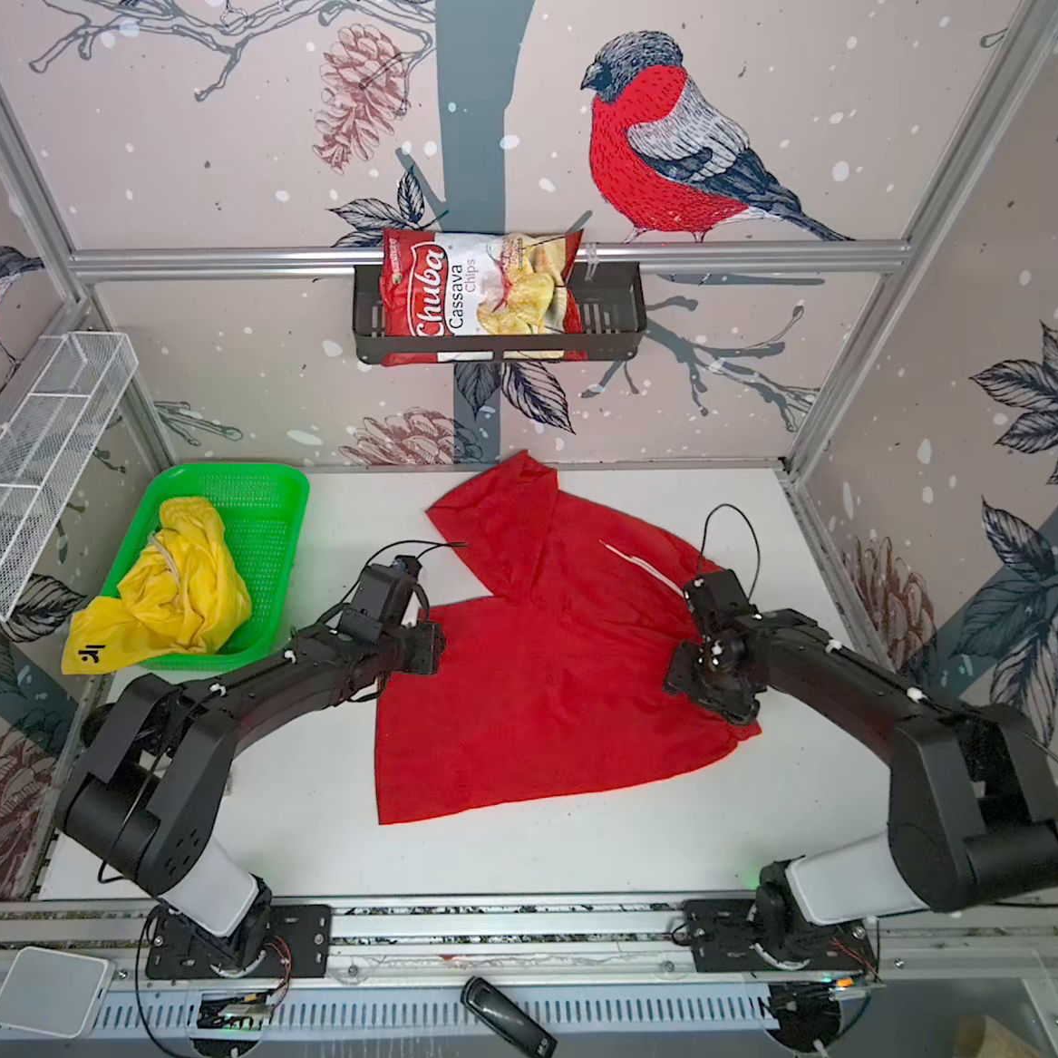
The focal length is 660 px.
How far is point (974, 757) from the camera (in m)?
0.484
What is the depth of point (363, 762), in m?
0.887
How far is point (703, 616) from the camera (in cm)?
76.1
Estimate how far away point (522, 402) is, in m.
1.183
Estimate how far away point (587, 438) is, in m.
1.230
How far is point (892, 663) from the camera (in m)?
1.020
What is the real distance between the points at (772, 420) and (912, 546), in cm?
33.7
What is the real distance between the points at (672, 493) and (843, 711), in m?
0.701
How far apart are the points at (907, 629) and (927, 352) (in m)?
0.432
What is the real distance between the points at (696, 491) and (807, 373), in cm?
26.8
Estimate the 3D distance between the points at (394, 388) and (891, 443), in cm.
78.9
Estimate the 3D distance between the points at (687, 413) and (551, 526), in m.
0.349
